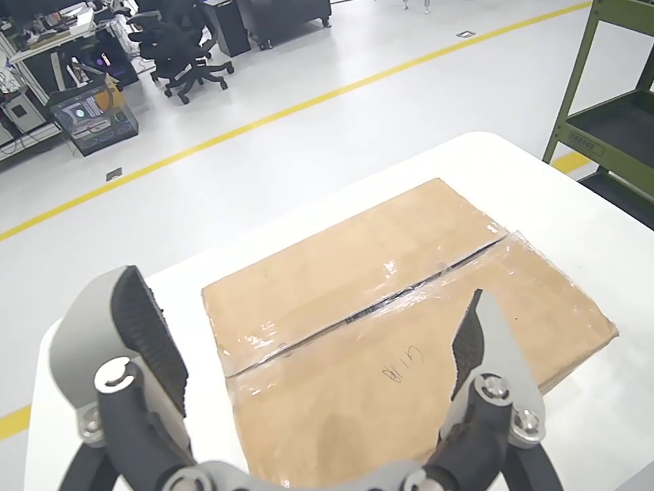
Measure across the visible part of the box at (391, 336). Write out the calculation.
Physical span ≈ 30.5 cm
Opposite edges: (234, 410), (549, 263)
Apparent span = √((549 - 234)² + (410 - 263)²) = 348 px
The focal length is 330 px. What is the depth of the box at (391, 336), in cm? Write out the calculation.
Distance from the camera = focal length · physical span / apparent span = 330 · 30.5 / 348 = 28.9 cm
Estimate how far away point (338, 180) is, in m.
1.695
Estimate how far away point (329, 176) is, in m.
1.732
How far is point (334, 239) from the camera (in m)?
0.352
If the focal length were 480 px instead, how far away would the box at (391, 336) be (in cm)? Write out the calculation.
Distance from the camera = focal length · physical span / apparent span = 480 · 30.5 / 348 = 42.1 cm
